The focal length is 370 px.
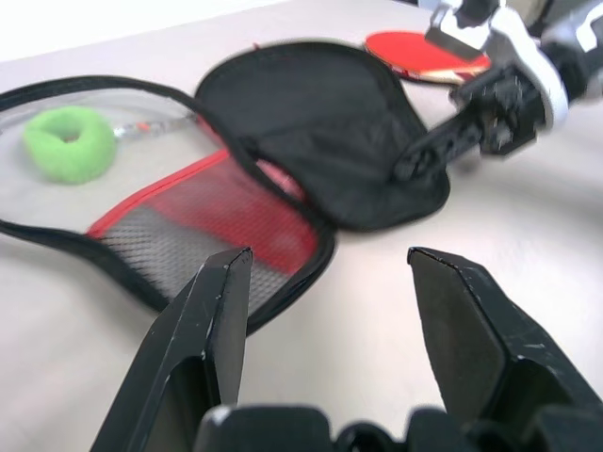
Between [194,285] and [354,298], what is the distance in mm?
144

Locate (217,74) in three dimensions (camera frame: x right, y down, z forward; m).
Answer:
(-0.089, -0.161, 0.388)

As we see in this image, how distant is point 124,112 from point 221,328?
329 millimetres

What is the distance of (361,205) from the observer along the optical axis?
26.1cm

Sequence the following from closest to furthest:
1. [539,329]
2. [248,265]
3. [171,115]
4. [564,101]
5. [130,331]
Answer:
1. [539,329]
2. [248,265]
3. [130,331]
4. [564,101]
5. [171,115]

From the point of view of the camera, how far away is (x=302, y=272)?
215 millimetres

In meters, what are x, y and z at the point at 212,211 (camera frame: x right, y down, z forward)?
(-0.058, -0.011, 0.243)

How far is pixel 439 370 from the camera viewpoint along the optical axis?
0.085 metres

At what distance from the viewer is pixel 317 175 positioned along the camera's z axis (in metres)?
0.279

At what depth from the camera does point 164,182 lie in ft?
0.862

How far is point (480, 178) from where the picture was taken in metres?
0.300

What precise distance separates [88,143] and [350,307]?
225 millimetres

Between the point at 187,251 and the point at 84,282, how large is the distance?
2.20 inches

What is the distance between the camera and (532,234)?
25.7 cm

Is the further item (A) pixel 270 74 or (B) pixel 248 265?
(A) pixel 270 74

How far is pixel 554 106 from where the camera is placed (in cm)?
23.8

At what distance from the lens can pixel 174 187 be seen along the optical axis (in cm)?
25.8

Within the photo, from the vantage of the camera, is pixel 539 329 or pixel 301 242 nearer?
pixel 539 329

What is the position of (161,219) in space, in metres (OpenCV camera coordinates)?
(-0.088, -0.005, 0.233)

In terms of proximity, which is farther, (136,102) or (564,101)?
(136,102)

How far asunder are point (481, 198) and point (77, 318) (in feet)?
0.907

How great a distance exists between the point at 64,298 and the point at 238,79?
276 millimetres

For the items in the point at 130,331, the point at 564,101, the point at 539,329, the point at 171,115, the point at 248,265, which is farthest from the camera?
the point at 171,115
